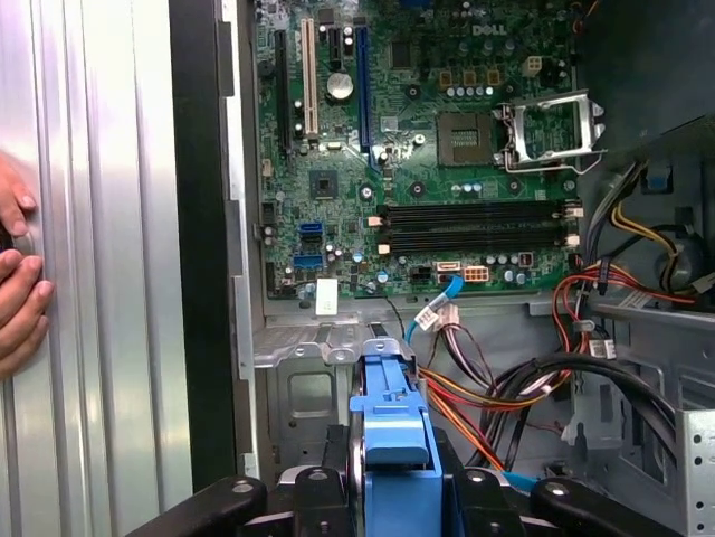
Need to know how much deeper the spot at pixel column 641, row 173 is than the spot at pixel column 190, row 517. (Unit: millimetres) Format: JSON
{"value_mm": 257}
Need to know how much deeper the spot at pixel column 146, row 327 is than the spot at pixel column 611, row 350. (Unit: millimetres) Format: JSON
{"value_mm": 55}
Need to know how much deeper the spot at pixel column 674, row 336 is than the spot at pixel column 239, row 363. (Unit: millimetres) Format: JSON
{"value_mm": 58}
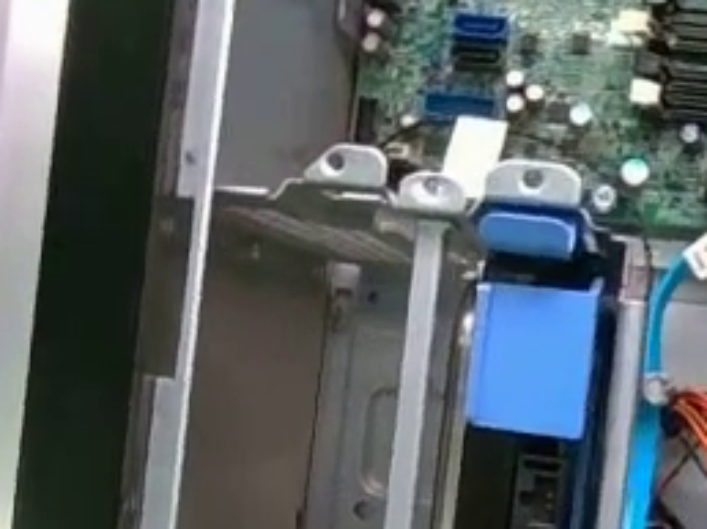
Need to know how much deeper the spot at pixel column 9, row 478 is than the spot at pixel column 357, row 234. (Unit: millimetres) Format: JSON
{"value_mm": 124}
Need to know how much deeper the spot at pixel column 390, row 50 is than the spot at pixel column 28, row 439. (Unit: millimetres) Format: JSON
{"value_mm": 153}
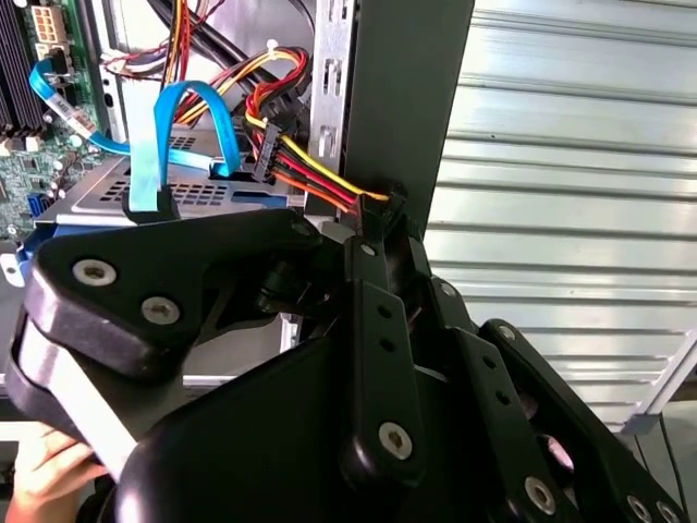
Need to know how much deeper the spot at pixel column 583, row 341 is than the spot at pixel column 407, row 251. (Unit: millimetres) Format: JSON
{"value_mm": 330}
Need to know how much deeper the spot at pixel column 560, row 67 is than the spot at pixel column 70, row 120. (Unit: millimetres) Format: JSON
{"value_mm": 72}
